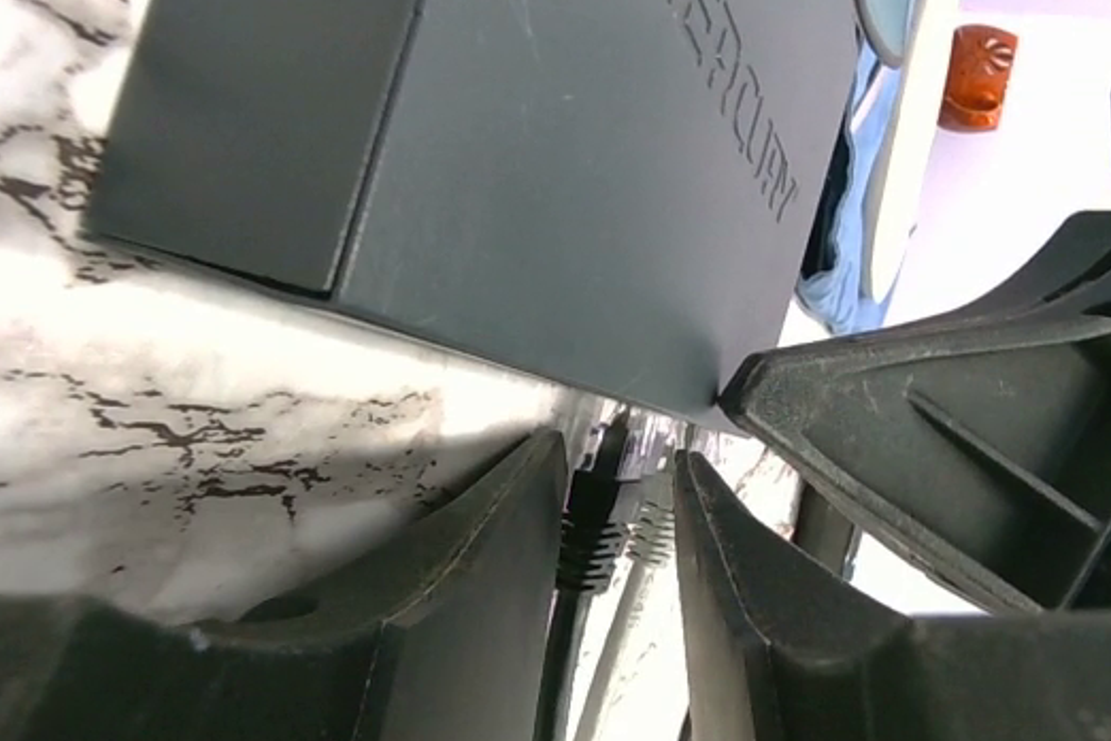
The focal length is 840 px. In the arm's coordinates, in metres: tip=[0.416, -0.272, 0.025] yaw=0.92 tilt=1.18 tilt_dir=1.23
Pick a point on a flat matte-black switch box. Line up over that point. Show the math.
Flat matte-black switch box: pixel (543, 79)
Spot straight below the gripper: (563, 461)
Error right in the picture ≈ -0.038 m
Error up in the picture ≈ 0.080 m
Picture right, in the arm's axes = (cos(yaw), sin(yaw)) = (cos(0.92), sin(0.92)) = (0.606, 0.796)
Picture up, in the arm's axes = (-sin(yaw), cos(yaw)) = (-0.796, 0.606)
Move = error right × picture right + error up × picture up = -0.038 × (0.606, 0.796) + 0.080 × (-0.796, 0.606) = (-0.087, 0.018) m
New position = tip + move = (0.416, -0.272) + (-0.087, 0.018) = (0.329, -0.254) m
Length of the move = √((-0.087)² + 0.018²) = 0.089 m
Lined up before moving (within 0.02 m)? 0.089 ≥ 0.02, so no
